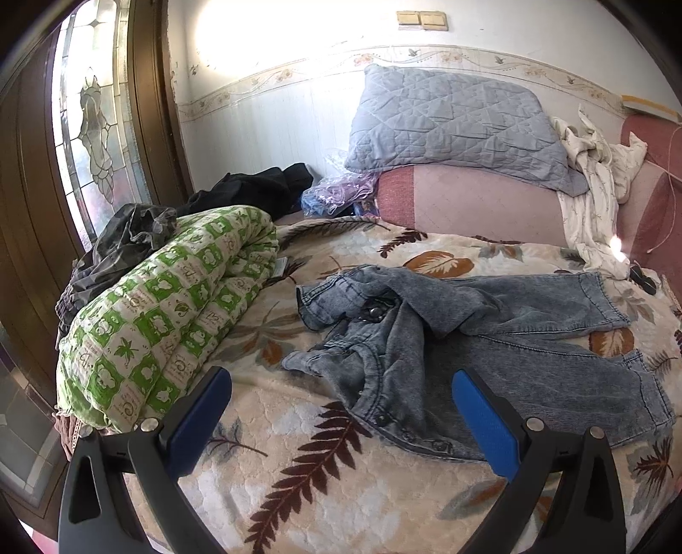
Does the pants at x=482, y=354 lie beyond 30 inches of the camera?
No.
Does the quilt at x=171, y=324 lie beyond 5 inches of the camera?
Yes.
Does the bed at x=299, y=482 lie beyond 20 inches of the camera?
No.
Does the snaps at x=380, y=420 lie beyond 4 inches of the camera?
Yes.
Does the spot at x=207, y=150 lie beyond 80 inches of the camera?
No.
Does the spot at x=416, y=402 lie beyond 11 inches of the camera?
No.
